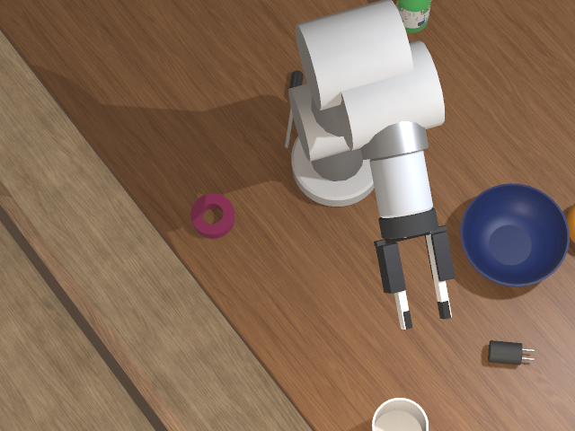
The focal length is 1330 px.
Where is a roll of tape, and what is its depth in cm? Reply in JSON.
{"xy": [209, 204], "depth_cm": 197.9}
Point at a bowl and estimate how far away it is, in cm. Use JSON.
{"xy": [515, 234], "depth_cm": 196.6}
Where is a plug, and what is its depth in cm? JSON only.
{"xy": [507, 353], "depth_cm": 188.3}
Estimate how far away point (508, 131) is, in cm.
202.6
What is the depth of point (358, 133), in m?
1.534
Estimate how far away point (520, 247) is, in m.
1.960
